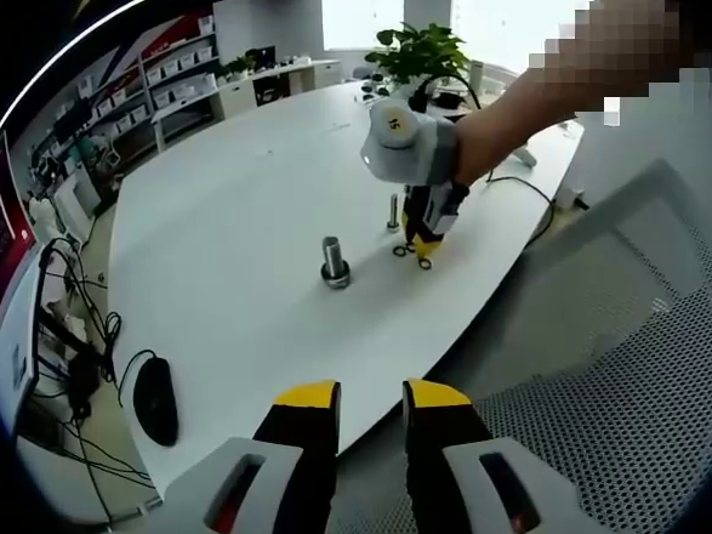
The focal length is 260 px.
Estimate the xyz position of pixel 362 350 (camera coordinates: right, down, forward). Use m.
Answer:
(0.006, 0.088, 0.264)

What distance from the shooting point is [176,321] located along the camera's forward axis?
11.48 inches

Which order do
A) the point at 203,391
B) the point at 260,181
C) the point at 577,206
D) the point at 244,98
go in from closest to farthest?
the point at 203,391 < the point at 260,181 < the point at 577,206 < the point at 244,98

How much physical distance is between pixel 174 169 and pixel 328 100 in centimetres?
66.9

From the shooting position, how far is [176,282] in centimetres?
33.5

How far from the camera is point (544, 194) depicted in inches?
17.26

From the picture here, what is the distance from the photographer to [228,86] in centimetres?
211.0

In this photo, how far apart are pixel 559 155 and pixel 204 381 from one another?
1.07 metres

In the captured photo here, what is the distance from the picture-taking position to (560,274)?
0.26 metres

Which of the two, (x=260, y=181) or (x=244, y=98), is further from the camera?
(x=244, y=98)

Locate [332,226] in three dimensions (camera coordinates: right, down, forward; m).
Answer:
(-0.035, -0.062, 0.387)

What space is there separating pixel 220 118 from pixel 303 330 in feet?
11.51

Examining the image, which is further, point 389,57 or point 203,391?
point 389,57

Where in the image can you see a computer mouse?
(155,398)

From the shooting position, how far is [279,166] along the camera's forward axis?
0.53 metres

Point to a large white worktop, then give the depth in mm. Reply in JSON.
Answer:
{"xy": [231, 216], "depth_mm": 423}

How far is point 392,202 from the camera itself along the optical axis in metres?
0.34

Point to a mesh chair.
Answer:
(643, 398)

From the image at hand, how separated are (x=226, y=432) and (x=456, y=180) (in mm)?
348

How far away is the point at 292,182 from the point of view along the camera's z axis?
18.78 inches

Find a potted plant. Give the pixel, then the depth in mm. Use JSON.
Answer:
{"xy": [419, 52], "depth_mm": 688}
